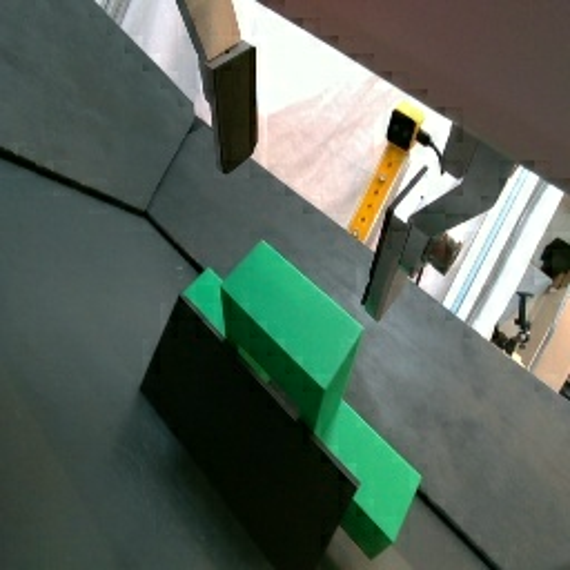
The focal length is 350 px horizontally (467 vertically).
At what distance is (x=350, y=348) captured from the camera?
14.9cm

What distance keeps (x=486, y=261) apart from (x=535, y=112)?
52.9cm

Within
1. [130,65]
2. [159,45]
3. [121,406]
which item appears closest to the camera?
[121,406]

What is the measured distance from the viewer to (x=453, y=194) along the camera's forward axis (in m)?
0.092

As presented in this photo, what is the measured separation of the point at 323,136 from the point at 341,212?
4.34 inches

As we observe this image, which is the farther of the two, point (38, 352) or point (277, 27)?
point (277, 27)

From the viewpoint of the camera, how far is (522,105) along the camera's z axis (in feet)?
0.187

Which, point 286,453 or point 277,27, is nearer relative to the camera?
point 286,453

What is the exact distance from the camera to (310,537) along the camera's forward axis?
157 millimetres

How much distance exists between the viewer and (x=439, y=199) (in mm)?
95

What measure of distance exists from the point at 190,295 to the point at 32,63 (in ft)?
1.028

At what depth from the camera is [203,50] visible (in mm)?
133

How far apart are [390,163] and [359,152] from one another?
7.7 centimetres

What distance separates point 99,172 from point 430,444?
462 mm

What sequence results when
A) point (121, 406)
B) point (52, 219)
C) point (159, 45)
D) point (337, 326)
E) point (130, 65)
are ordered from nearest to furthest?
point (337, 326) < point (121, 406) < point (52, 219) < point (130, 65) < point (159, 45)

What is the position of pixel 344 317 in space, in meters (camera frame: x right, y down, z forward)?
(0.029, 0.010, 0.156)

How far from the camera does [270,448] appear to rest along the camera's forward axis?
16.8 centimetres

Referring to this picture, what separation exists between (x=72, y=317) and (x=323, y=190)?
50.1 cm

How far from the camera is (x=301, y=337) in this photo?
15.1 cm

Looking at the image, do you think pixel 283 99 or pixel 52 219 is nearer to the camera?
pixel 52 219

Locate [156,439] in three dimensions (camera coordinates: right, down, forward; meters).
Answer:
(-0.062, 0.059, 0.178)

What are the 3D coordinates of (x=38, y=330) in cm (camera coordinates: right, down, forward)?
(-12.8, 1.7, 18.4)

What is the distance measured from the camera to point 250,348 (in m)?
0.172
